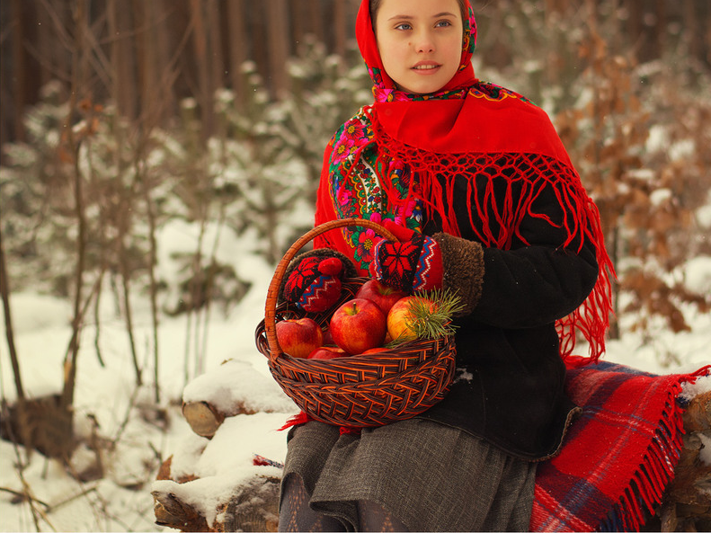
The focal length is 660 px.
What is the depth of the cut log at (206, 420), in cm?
250.0
